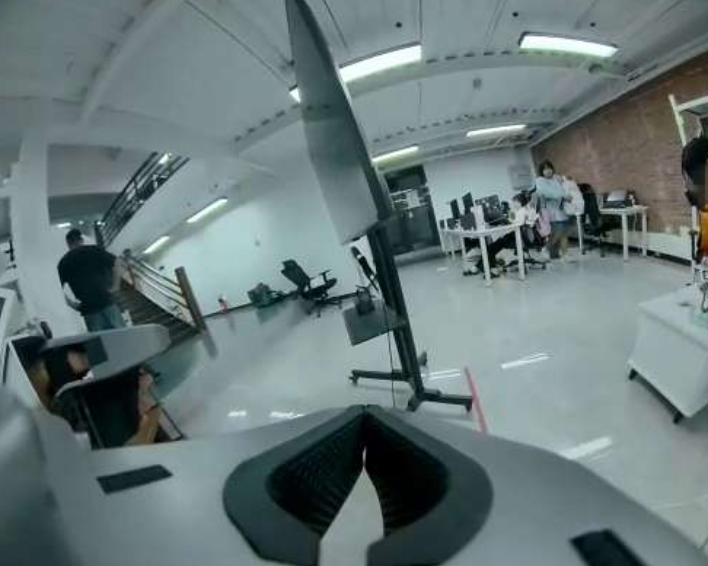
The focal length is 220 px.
Q1. Camera distance of the surface at 308,259?
a: 4.15 meters
b: 2.49 meters
A1. a: 4.15 meters

Q2. Depth reading at the surface at 289,249?
a: 6.53 meters
b: 4.20 meters
A2. b: 4.20 meters

Q3. What is the depth value of the surface at 522,280?
a: 2.53 meters
b: 4.38 meters
c: 13.19 meters
d: 7.60 meters
A3. a: 2.53 meters

Q4. Can you see whether the surface at 536,301 or the surface at 303,166 is farther from the camera?
a: the surface at 536,301
b: the surface at 303,166
A4. b: the surface at 303,166

Q5. If I'm looking through this camera, how far away is the surface at 226,152?
a: 0.67 meters
b: 2.53 meters
c: 1.30 meters
d: 0.34 meters
A5. b: 2.53 meters

Q6. I want to know how far the surface at 536,269 is from the camera.
a: 2.71 meters
b: 5.40 meters
c: 10.76 meters
A6. a: 2.71 meters

Q7. What is the Euclidean distance between the surface at 226,152 and the surface at 536,269?
a: 4.77 meters
b: 8.94 meters
A7. a: 4.77 meters

